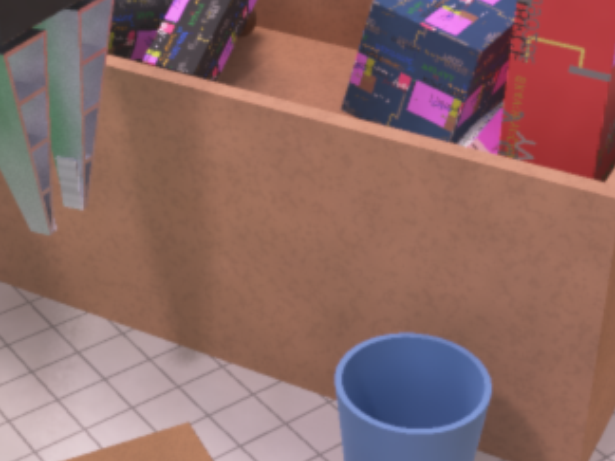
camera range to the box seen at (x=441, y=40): 819 millimeters
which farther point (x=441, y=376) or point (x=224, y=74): Point (x=224, y=74)
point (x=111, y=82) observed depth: 722 millimeters
